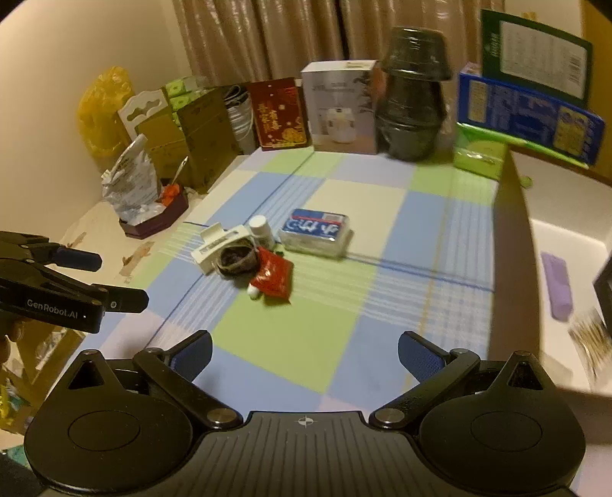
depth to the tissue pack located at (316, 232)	360 mm
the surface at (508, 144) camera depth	296 mm
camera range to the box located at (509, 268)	238 mm
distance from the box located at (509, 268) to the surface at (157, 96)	1659 mm
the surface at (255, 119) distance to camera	556 mm
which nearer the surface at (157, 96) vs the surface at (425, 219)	the surface at (425, 219)
